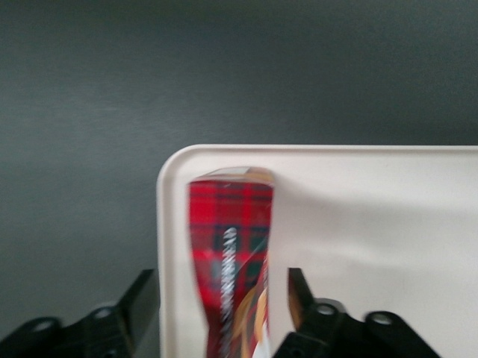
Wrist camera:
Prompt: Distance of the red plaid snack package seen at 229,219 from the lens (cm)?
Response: 13.1 cm

